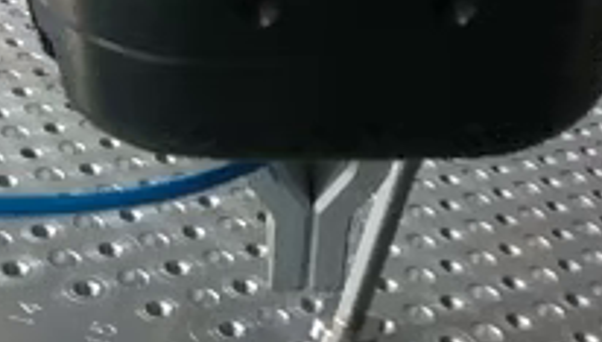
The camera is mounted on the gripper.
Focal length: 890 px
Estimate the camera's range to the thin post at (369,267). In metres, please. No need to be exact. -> 0.23 m
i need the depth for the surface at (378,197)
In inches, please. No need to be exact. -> 9 in
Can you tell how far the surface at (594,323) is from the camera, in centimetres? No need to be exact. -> 28 cm
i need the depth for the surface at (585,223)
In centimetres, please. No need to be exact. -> 33 cm
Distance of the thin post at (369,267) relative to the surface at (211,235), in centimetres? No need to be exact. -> 6 cm
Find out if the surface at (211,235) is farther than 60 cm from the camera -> no
